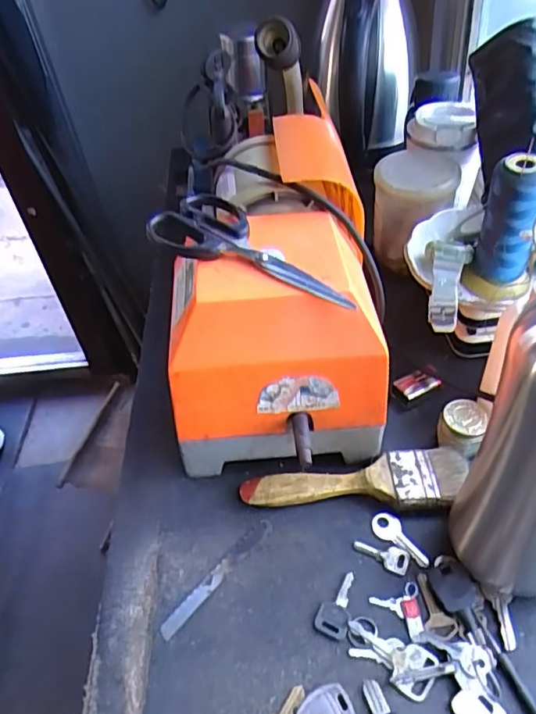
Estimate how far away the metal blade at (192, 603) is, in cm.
38.7
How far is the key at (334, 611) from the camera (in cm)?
38.0
